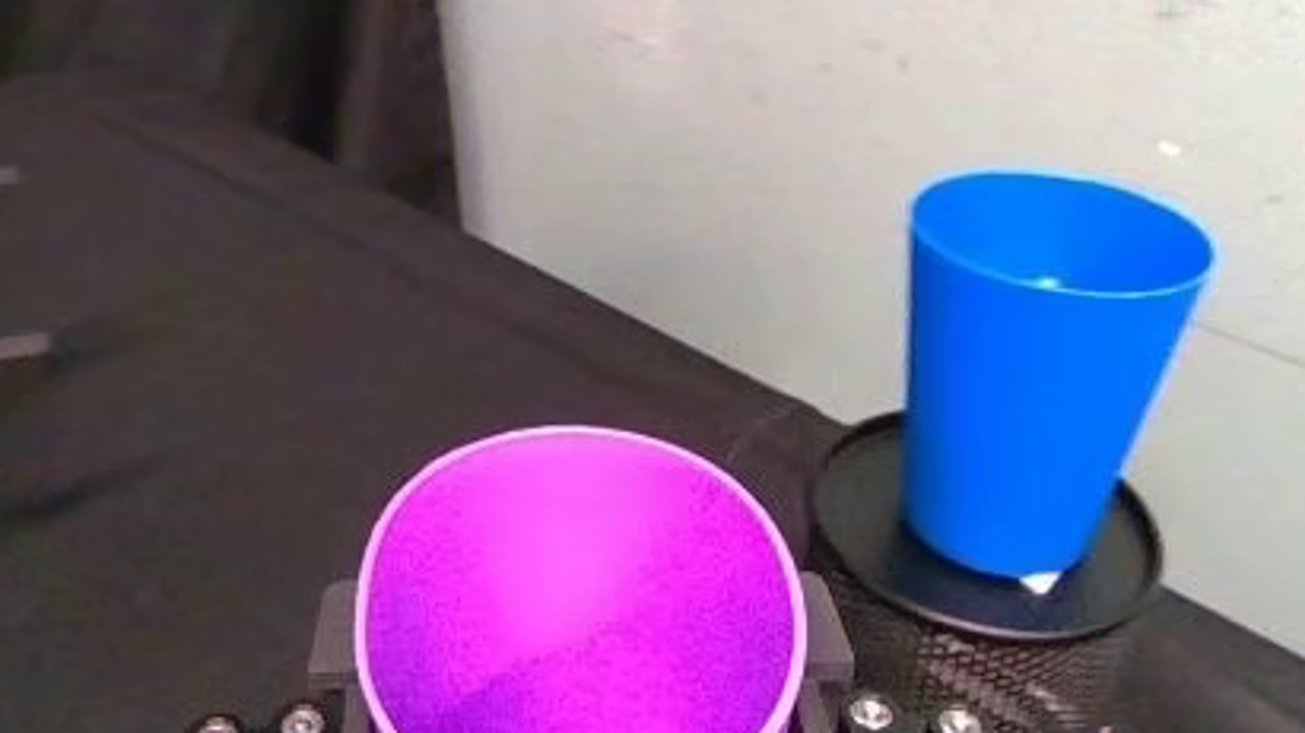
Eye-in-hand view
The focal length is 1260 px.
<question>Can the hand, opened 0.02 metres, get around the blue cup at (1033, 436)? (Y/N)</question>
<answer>N</answer>
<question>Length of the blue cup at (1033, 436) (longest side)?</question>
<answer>4 inches</answer>
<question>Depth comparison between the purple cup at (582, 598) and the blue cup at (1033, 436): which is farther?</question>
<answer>the blue cup</answer>
